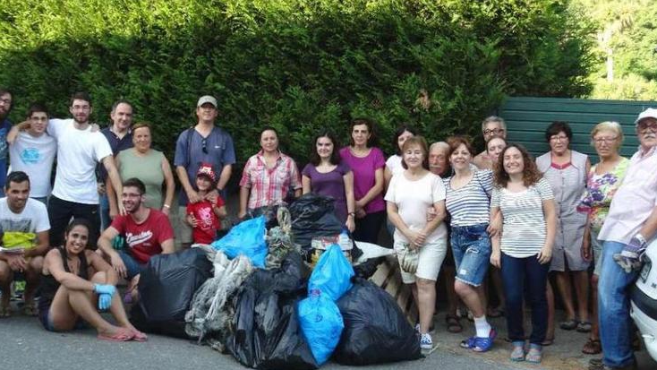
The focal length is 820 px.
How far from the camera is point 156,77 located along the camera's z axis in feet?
29.0

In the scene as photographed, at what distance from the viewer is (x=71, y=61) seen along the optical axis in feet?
31.0

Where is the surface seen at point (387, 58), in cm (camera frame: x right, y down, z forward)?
(56, -122, 790)

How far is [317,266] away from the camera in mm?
6358

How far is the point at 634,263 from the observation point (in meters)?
5.60

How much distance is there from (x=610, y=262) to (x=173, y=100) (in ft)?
16.0

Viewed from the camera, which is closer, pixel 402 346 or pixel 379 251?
pixel 402 346

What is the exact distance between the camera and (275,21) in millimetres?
8270

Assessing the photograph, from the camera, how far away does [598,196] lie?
6.87 metres

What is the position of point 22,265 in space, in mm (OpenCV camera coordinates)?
(-2602, 686, 6905)

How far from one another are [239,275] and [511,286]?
2.11 meters

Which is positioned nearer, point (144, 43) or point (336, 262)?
point (336, 262)

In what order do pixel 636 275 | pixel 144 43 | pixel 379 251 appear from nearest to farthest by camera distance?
1. pixel 636 275
2. pixel 379 251
3. pixel 144 43

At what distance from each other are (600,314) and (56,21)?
6.92m

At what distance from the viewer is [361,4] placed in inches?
311

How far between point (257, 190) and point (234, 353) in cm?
217

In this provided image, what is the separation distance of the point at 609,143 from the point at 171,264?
376 cm

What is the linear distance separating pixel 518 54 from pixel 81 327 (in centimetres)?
458

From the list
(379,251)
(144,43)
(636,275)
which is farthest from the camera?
(144,43)

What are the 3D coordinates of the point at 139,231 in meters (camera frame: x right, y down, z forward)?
(-1.66, 0.41, 7.14)

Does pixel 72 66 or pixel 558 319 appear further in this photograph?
pixel 72 66

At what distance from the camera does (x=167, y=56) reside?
8885 mm

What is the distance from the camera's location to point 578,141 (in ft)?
25.5
